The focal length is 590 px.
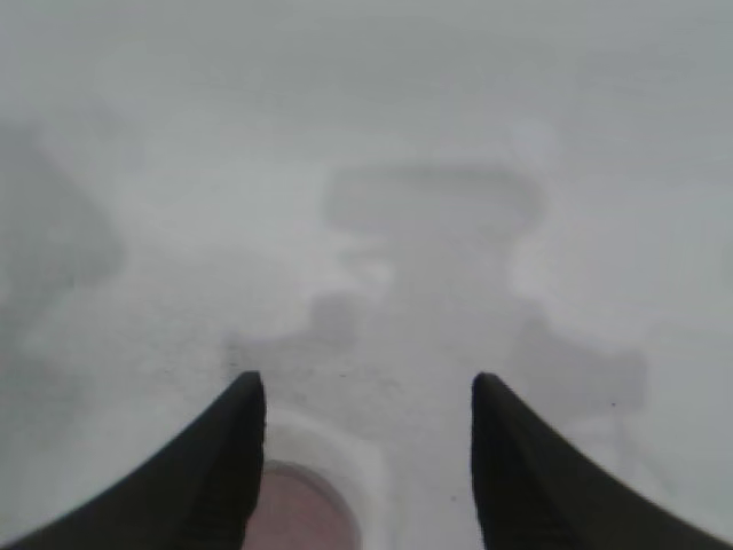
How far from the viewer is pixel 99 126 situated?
9.86 inches

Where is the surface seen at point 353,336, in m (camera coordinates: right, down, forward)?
(-0.007, 0.030, 0.234)

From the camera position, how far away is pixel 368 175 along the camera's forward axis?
0.774 ft

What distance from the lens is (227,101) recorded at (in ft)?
0.800

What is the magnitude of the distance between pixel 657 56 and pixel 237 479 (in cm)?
21.4

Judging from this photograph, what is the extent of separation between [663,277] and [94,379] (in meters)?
0.230

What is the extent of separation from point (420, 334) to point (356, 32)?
0.407 ft

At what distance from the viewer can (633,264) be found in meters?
0.223

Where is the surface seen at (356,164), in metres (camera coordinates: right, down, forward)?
(-0.005, -0.040, 0.237)

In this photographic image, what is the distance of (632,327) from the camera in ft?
0.730

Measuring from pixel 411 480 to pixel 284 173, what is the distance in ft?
0.434

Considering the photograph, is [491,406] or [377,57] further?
[377,57]

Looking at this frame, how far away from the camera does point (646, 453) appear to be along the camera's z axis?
221 millimetres

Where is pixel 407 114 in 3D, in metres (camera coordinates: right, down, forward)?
(0.015, -0.059, 0.235)

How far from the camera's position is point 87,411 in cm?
24.6

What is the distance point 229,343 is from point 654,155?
181 mm

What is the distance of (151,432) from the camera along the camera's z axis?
0.795 ft

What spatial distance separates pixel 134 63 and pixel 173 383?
0.135 metres

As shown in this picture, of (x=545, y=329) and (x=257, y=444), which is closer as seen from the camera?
(x=257, y=444)

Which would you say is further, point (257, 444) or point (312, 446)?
point (312, 446)

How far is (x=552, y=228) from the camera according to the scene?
22.7 cm
